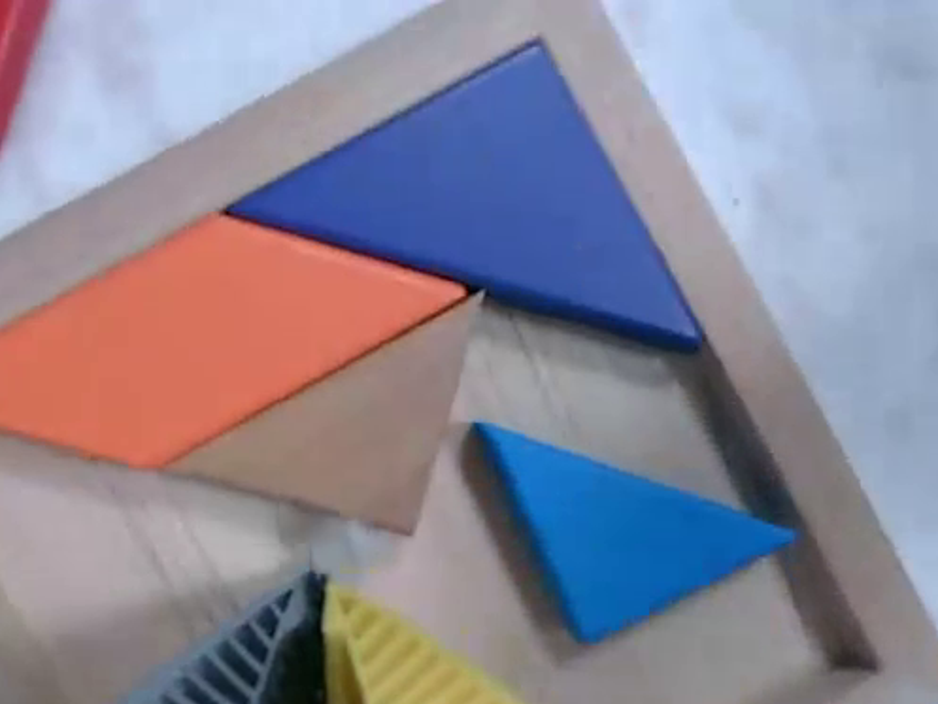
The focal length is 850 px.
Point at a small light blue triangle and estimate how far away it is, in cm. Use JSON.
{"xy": [616, 531], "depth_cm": 12.0}
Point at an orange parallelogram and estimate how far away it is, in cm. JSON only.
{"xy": [170, 338], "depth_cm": 11.4}
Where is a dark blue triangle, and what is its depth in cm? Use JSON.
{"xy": [491, 178], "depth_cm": 11.7}
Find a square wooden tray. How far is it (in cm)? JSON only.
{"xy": [144, 210], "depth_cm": 11.5}
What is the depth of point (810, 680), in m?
0.131
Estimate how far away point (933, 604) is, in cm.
13.4
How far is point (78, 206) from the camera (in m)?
0.115
